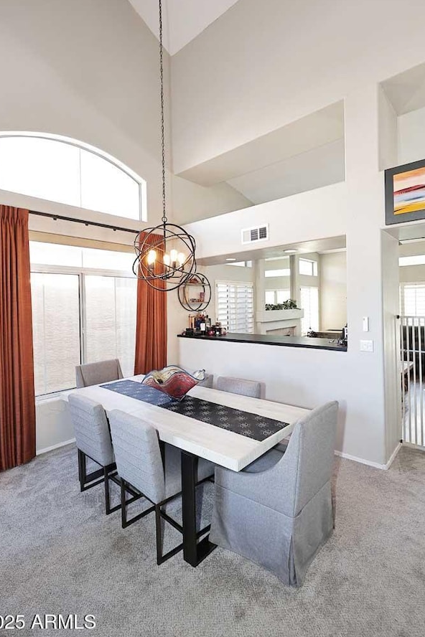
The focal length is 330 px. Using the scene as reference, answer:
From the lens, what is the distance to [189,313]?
555cm

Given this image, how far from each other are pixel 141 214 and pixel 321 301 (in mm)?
6716

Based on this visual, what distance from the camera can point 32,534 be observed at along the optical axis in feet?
7.66

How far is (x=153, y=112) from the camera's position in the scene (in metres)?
4.81

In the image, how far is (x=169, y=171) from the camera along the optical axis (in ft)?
16.9

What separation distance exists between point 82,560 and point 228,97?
5.01 meters

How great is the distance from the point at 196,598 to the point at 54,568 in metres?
0.89

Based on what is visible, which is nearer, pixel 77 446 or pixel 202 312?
pixel 77 446

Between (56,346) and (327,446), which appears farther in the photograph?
(56,346)

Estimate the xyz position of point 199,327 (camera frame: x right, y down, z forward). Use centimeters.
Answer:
(-22, 14, 539)

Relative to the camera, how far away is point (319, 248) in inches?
172

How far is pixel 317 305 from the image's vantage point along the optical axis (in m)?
9.84

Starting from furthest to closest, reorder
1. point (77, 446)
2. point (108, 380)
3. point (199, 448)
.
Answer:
point (108, 380) > point (77, 446) > point (199, 448)

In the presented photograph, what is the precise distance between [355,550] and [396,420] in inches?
69.0

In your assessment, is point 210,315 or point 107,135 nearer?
point 107,135

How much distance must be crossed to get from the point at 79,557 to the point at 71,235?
3.14 m

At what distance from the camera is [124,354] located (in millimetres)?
4687

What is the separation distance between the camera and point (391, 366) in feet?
10.8

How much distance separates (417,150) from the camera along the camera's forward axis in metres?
4.19

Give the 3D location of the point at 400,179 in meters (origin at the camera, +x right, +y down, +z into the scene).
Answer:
(1.64, -1.21, 2.89)

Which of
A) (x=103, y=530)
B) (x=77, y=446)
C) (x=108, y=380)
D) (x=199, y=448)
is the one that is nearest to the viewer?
(x=199, y=448)

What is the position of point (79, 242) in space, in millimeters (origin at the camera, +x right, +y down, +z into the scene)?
(-1599, -920, 3965)

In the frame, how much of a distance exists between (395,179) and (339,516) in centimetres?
277
